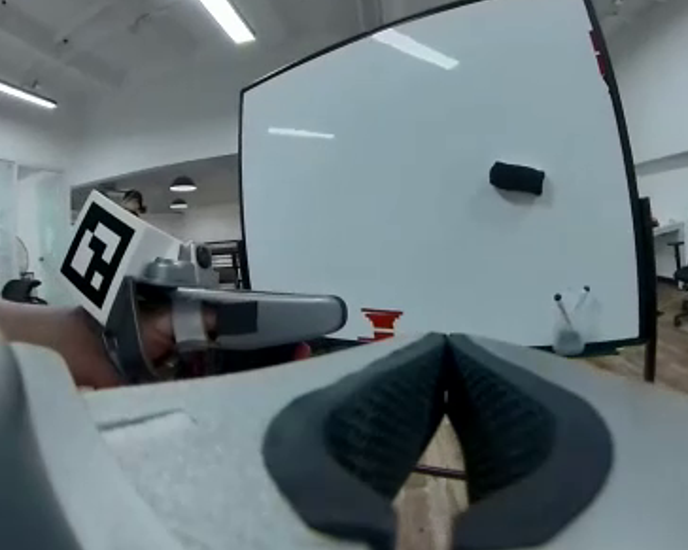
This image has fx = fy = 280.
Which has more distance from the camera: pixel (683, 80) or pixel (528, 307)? pixel (683, 80)
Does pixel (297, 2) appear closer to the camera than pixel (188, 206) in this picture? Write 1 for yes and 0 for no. 1
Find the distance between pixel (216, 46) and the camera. 301.9 cm
